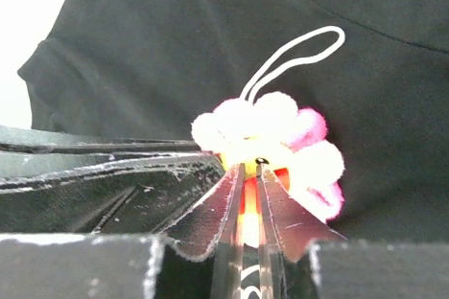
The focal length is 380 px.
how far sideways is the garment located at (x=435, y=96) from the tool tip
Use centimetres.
6.5 right
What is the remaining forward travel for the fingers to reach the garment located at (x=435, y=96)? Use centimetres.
1.0
